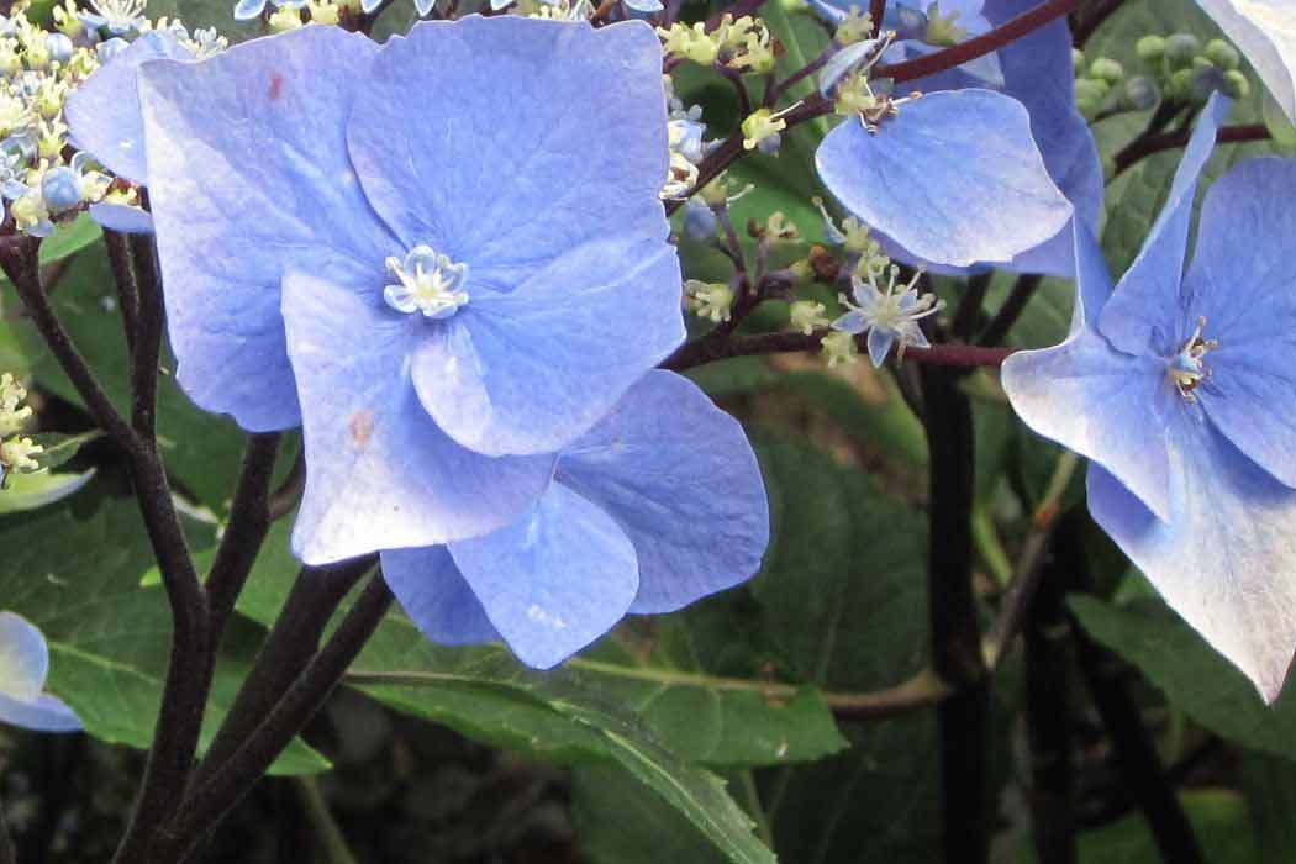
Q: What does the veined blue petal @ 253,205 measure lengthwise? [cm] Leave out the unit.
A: 3.0
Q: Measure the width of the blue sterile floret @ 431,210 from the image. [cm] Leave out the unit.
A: 4.5
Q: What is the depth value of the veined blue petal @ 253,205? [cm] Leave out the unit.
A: 25.7
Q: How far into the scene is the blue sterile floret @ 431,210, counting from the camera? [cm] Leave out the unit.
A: 26.3
